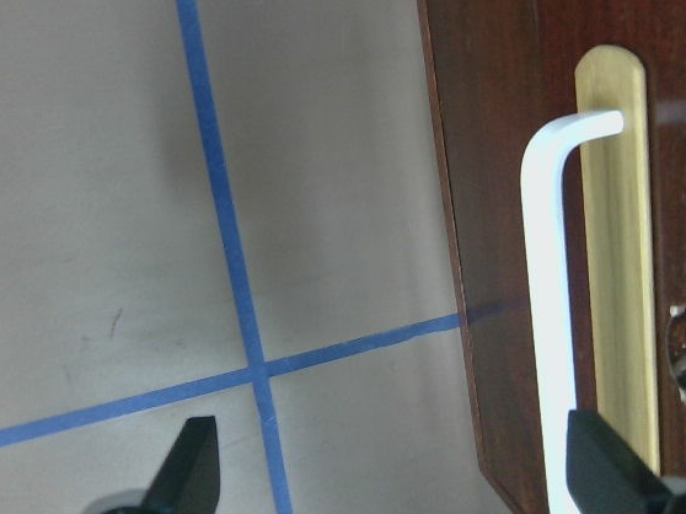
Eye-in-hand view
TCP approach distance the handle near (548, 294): 1.4 in
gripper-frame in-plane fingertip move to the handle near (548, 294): 2.2 in right, 1.2 in up
